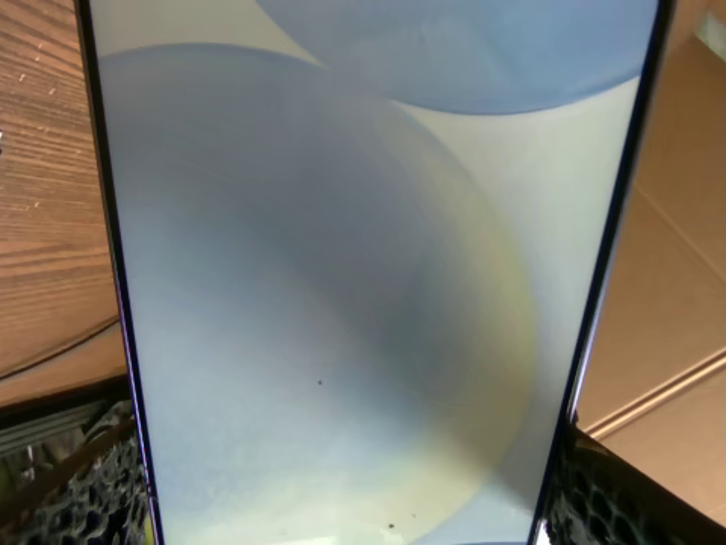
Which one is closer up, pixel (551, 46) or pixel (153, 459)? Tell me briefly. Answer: That would be pixel (551, 46).
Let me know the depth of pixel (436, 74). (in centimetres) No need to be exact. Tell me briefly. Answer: Close to 7 cm.
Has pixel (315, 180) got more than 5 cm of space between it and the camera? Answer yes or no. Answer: yes
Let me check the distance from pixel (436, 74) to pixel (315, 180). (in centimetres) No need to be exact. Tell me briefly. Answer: About 2 cm, straight-line.
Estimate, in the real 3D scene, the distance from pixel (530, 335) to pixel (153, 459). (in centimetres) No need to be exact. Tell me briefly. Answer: Roughly 7 cm.
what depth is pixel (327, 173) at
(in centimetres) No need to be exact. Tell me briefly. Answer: Somewhere near 7 cm.
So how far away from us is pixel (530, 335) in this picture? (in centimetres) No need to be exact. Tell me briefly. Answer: Maybe 8 cm.
